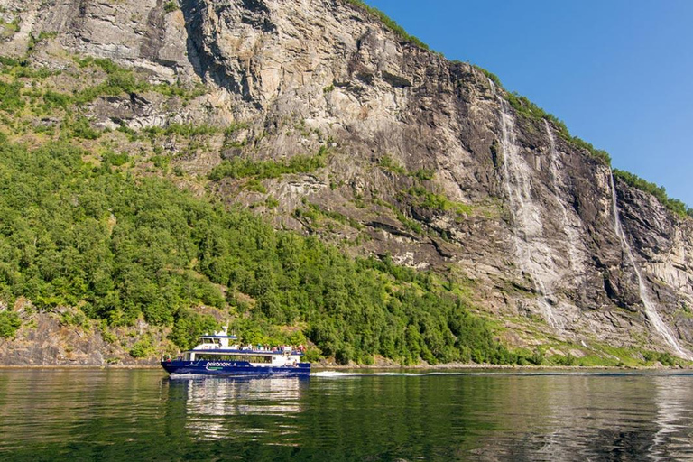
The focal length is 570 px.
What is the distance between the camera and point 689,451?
23828 millimetres

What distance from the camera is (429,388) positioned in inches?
2144

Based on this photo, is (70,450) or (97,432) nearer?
(70,450)

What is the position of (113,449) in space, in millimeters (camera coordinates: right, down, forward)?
(-8970, 8415, 22094)

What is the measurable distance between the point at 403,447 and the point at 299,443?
14.3 feet

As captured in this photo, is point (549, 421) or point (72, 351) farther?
point (72, 351)

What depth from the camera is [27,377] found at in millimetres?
57062

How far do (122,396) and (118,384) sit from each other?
36.7ft

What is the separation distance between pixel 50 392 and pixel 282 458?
2985cm

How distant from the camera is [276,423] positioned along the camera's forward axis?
29.7 metres

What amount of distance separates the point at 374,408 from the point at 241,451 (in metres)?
16.2

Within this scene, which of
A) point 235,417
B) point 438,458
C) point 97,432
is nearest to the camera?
point 438,458

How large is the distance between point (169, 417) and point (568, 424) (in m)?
21.8

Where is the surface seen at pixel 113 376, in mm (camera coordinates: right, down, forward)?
(-25121, 15695, 61875)

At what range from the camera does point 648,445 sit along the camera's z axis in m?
25.2

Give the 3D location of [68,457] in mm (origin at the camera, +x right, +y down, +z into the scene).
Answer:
(-10039, 8152, 20719)

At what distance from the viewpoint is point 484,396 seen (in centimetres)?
4734

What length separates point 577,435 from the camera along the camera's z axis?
90.6 ft

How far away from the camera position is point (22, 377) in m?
56.8

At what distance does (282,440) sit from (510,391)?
3452 centimetres

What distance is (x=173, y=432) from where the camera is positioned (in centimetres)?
2625

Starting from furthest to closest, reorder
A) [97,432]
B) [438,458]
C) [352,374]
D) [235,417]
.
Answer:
1. [352,374]
2. [235,417]
3. [97,432]
4. [438,458]

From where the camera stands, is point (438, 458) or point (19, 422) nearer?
point (438, 458)
